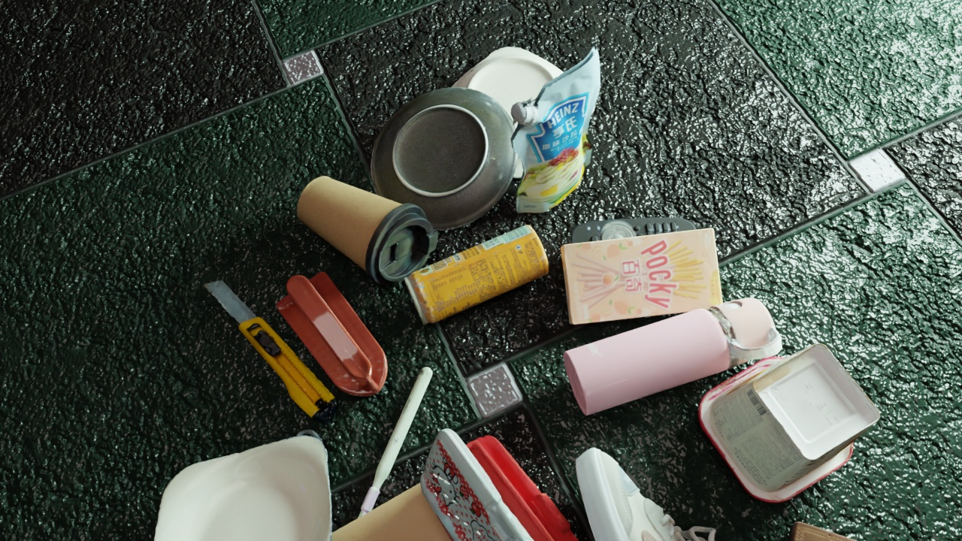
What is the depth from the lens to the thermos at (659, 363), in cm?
66.5
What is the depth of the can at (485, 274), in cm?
72.7
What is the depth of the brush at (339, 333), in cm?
70.3
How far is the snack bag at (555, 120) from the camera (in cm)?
71.1
